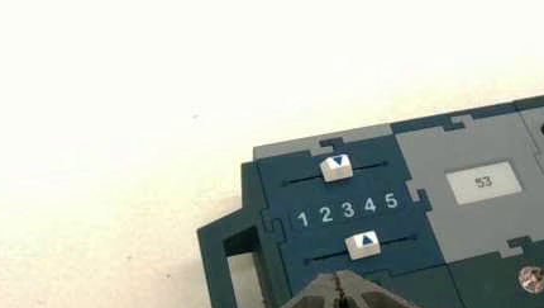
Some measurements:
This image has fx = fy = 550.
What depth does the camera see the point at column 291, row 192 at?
Roughly 35.8cm.
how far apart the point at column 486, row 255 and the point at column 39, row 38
Roughly 44.1cm.
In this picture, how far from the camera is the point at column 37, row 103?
Roughly 49.7cm.
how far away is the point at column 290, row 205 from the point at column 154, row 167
Roughly 15.8cm.
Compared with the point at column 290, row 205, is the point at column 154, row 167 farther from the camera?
Yes.
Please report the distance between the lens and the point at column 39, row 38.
Roughly 53.8cm.
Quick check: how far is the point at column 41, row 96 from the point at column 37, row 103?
Roughly 0.7cm.
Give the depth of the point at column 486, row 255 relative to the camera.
Roughly 33.8cm.
